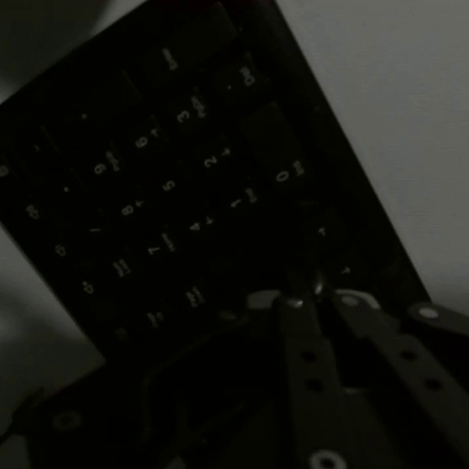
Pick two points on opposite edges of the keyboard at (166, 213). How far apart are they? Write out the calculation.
True size ≈ 13.4 cm
Edge pixels: (43, 278), (338, 124)
Apparent size = sqrt((338 - 43)^2 + (278 - 124)^2) = 333 px
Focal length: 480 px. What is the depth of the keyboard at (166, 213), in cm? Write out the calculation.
Distance = focal length * true size / apparent size = 480 * 13.4 / 333 = 19.3 cm
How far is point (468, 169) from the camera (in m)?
0.183
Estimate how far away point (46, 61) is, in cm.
19.5
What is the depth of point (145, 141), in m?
0.179
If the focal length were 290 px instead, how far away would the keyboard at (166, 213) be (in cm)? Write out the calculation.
Distance = focal length * true size / apparent size = 290 * 13.4 / 333 = 11.7 cm
